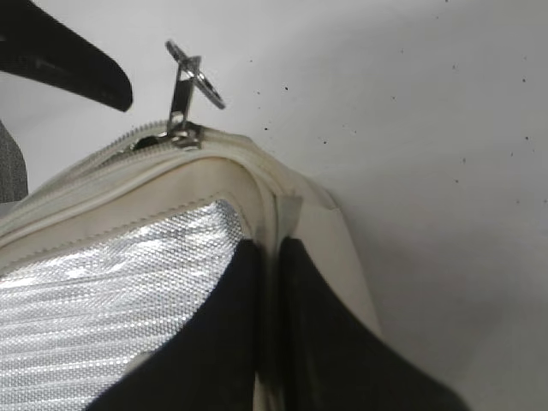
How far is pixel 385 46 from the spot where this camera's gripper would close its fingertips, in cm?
14.5

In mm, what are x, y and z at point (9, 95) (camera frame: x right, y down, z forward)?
(-185, -66, 295)

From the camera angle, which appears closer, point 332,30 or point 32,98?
point 332,30

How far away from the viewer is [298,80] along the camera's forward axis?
0.23 m

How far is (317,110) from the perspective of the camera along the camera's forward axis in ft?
0.72

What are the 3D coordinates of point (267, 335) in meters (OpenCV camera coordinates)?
(-0.002, 0.035, 0.101)

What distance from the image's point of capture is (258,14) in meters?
0.24

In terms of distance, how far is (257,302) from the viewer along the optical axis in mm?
95

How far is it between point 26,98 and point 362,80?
0.23 m

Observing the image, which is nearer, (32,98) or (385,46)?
(385,46)

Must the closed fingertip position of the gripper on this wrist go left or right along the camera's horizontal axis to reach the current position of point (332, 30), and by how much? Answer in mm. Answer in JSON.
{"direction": "right", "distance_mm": 31}

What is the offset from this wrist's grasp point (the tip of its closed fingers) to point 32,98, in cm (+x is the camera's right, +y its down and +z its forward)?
(-16.5, -8.7, 16.7)

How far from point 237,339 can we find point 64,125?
251 millimetres

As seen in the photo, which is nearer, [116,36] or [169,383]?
[169,383]

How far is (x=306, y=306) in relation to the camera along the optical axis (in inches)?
3.33

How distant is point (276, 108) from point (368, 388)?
185 millimetres

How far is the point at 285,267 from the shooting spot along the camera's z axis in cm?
10.2

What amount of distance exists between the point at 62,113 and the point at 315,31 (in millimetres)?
173

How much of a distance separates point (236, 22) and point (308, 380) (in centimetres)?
22.2

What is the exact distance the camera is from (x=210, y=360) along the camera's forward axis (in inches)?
2.63

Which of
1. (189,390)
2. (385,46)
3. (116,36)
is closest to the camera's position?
(189,390)

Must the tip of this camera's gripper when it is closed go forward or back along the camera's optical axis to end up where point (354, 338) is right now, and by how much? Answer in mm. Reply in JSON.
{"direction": "back", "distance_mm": 47}

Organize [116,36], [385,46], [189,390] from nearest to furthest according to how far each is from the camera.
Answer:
[189,390] → [385,46] → [116,36]

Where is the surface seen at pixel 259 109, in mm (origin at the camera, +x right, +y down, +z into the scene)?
(-9, -44, 231)

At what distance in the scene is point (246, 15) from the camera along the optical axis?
0.793 ft

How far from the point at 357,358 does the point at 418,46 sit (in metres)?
0.18

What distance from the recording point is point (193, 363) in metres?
0.07
